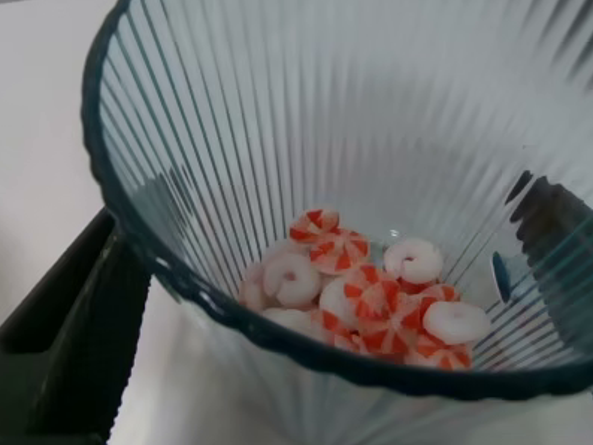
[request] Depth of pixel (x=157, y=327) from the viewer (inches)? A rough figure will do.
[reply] 6 inches
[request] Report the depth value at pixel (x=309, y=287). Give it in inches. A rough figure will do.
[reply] 5 inches
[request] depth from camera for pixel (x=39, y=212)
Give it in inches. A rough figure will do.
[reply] 7 inches
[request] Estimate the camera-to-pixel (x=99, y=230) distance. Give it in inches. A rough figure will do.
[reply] 4 inches
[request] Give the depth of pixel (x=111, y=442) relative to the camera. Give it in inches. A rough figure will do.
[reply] 5 inches
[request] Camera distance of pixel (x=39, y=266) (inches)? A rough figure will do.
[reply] 6 inches
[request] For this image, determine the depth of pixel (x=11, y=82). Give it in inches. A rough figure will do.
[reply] 8 inches
